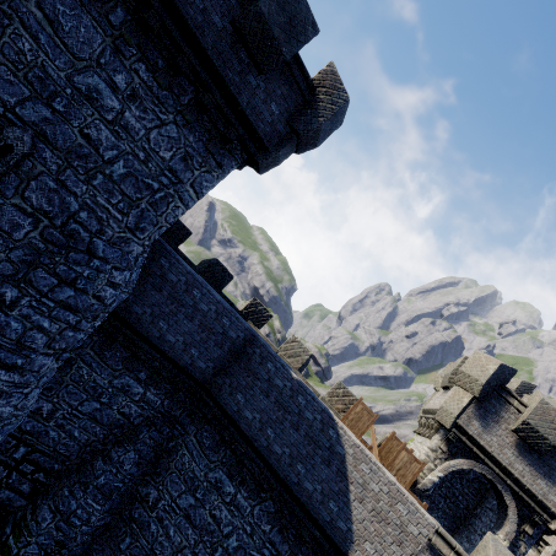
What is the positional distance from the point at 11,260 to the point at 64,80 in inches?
164

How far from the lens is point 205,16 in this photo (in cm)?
854

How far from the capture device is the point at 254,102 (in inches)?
391

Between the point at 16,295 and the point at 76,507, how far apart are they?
26.3ft

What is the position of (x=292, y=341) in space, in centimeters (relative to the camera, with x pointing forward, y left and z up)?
(1892, -75, -298)

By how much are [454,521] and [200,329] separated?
52.2ft

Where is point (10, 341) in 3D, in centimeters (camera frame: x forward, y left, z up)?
(945, 612, -143)

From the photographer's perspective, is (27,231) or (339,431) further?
(339,431)

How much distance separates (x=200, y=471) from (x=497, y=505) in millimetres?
12504

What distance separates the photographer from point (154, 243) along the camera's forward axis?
1276 cm

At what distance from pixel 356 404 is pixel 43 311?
41.3ft

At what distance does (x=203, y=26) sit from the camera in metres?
8.60

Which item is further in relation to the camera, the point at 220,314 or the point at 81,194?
the point at 220,314

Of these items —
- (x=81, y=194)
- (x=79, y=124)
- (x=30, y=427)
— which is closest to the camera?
(x=79, y=124)

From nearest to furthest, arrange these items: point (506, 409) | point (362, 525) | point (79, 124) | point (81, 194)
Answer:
1. point (79, 124)
2. point (81, 194)
3. point (362, 525)
4. point (506, 409)

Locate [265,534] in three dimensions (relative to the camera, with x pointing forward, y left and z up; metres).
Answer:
(13.36, 0.35, -8.32)

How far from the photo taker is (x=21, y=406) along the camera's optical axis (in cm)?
1043

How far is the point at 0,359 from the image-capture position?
9.39 metres

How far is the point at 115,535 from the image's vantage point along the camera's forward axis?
14.2 metres

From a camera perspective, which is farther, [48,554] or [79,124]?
[48,554]

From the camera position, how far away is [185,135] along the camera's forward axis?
32.5 feet

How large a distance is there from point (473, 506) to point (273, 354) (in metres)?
13.6

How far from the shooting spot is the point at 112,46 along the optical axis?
837cm
